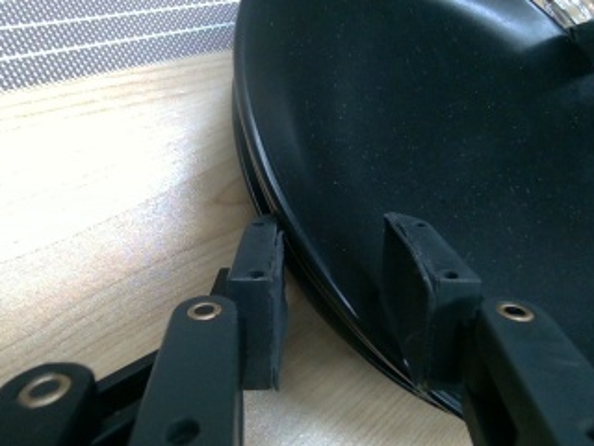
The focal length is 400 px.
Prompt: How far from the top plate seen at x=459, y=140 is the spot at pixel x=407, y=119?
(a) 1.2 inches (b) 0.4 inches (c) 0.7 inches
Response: a

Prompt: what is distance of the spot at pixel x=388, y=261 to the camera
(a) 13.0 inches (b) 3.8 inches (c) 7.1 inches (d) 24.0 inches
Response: b

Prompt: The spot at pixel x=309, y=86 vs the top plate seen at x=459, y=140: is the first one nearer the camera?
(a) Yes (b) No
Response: a

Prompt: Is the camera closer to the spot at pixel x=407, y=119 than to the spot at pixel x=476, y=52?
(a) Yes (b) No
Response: a

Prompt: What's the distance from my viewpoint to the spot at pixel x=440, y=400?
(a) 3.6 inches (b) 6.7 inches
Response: a

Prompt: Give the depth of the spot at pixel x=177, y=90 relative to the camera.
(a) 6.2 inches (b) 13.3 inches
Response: a

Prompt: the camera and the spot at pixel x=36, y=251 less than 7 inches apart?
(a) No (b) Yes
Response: b

